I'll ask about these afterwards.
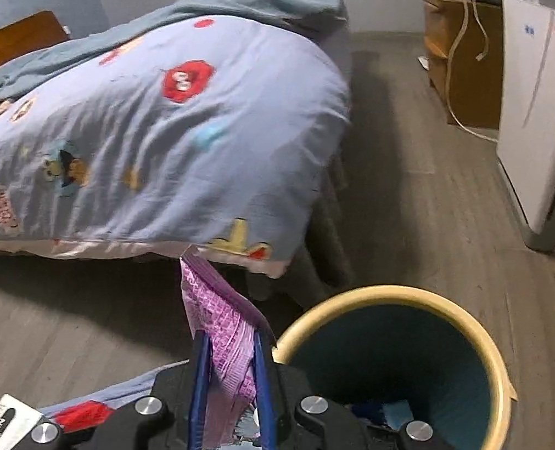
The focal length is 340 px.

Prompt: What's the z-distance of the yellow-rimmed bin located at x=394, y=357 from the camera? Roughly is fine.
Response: In camera coordinates, the yellow-rimmed bin located at x=394, y=357 has a depth of 42 centimeters.

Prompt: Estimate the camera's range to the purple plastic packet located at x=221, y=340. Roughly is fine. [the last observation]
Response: The purple plastic packet located at x=221, y=340 appears at a camera distance of 11 centimeters.

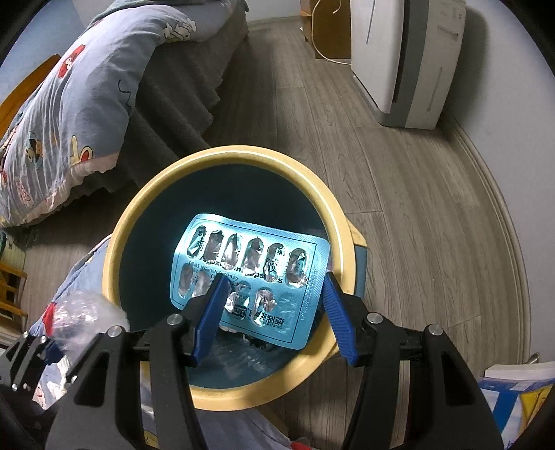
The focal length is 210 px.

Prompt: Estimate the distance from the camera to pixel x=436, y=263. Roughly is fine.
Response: Along the camera's viewing axis, pixel x=436, y=263 is 38 centimeters out.

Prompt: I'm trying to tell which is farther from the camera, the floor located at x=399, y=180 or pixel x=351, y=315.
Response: Between the floor located at x=399, y=180 and pixel x=351, y=315, the more distant from the lens is the floor located at x=399, y=180.

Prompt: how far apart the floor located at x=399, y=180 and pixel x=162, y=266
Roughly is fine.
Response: From the floor located at x=399, y=180 to pixel x=162, y=266 it is 56 centimeters.

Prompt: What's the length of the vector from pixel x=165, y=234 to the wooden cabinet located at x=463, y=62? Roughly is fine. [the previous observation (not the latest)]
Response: The distance from pixel x=165, y=234 to the wooden cabinet located at x=463, y=62 is 116 centimeters.

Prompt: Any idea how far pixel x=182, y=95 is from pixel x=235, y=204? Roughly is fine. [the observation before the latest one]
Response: The estimated distance from pixel x=235, y=204 to pixel x=182, y=95 is 19 centimeters.

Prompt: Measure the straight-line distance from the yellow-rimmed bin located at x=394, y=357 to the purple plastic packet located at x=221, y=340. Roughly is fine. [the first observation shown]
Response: A straight line from the yellow-rimmed bin located at x=394, y=357 to the purple plastic packet located at x=221, y=340 would be 39 centimeters long.

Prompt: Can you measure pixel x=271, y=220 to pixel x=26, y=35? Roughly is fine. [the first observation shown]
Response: Measured point to point, pixel x=271, y=220 and pixel x=26, y=35 are 271 centimeters apart.

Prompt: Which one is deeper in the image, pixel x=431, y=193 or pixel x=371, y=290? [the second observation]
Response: From the camera's viewpoint, the farther of pixel x=371, y=290 and pixel x=431, y=193 is pixel x=431, y=193.

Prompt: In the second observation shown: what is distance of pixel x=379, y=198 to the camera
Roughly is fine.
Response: The camera depth at pixel x=379, y=198 is 47 centimeters.

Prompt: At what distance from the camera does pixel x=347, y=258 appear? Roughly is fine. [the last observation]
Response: Pixel x=347, y=258 appears at a camera distance of 15 centimeters.

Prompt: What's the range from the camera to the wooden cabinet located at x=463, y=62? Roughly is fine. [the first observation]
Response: From the lens, the wooden cabinet located at x=463, y=62 is about 98 centimeters away.

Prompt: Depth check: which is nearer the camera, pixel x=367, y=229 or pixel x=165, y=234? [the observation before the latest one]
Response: Comparing pixel x=367, y=229 and pixel x=165, y=234, the smaller distance from the camera belongs to pixel x=165, y=234.

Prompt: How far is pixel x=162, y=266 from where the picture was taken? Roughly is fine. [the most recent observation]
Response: The photo places pixel x=162, y=266 at a depth of 27 centimeters.

